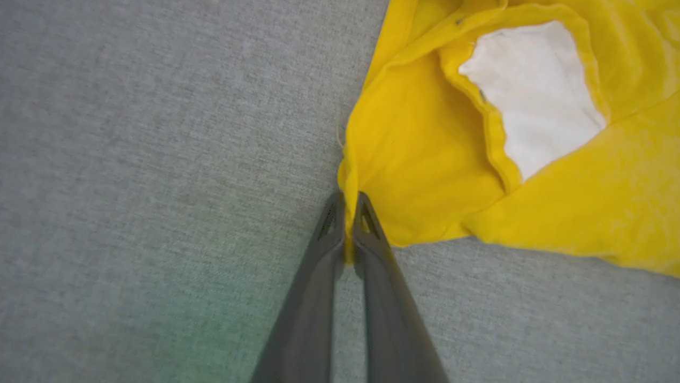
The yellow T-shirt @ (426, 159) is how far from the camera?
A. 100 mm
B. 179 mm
A
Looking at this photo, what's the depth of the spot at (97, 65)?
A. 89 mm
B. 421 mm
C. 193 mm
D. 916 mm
A
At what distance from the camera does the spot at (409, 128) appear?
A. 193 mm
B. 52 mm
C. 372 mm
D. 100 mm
D
